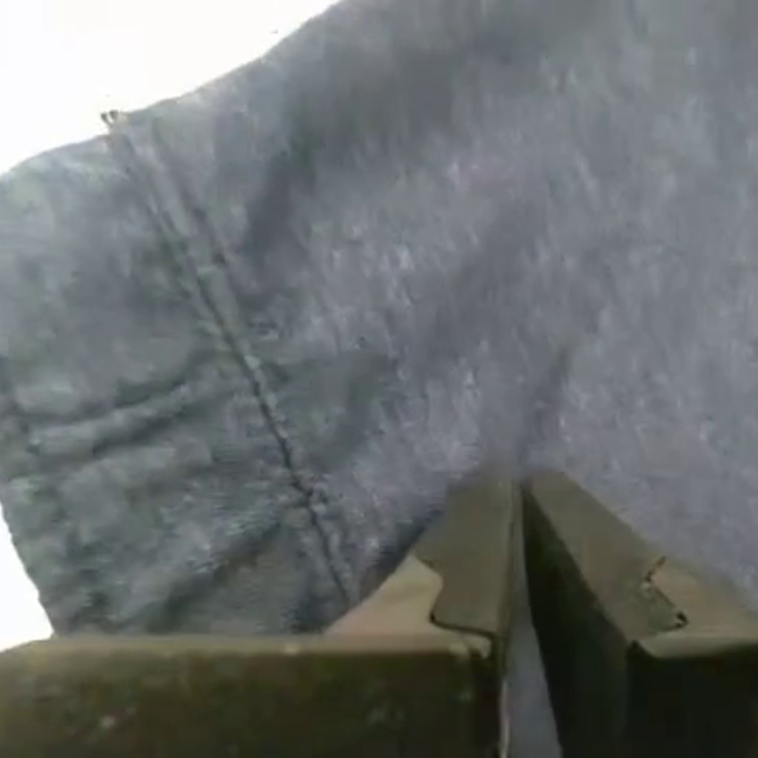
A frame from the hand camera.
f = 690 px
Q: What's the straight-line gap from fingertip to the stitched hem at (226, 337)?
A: 5.1 centimeters
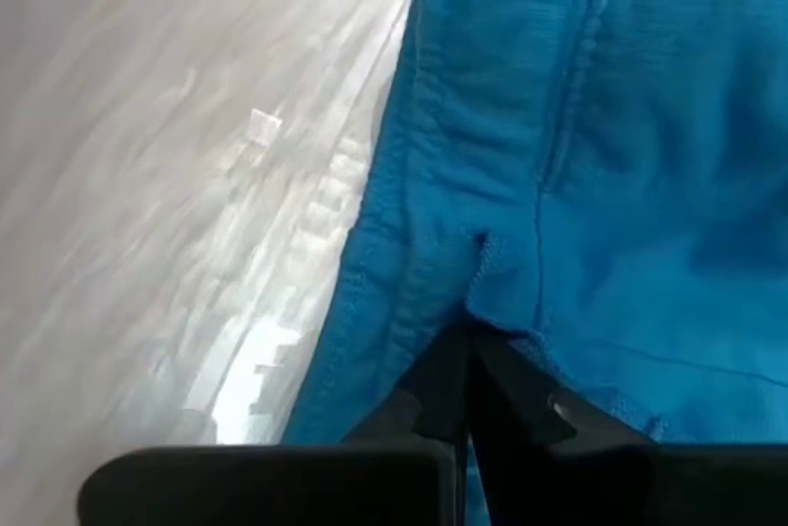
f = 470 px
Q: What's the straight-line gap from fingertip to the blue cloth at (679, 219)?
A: 6.9 centimeters
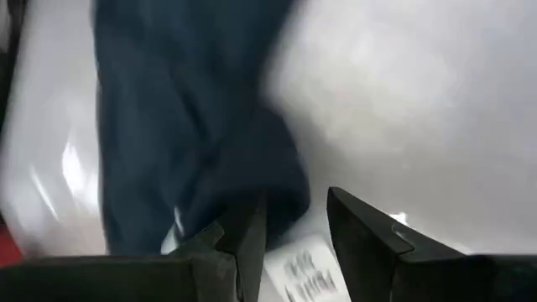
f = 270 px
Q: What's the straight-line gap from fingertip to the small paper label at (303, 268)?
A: 7.2 centimeters
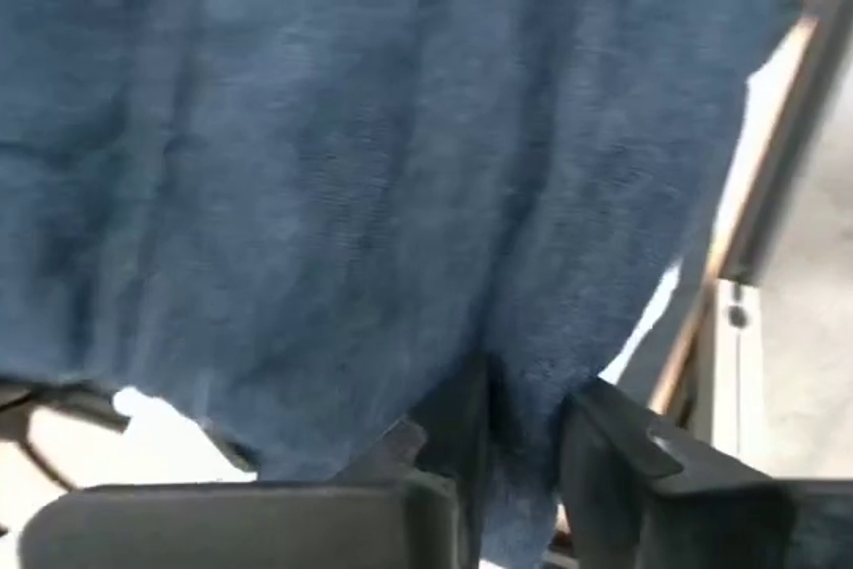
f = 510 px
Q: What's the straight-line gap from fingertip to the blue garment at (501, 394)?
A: 1.3 centimeters
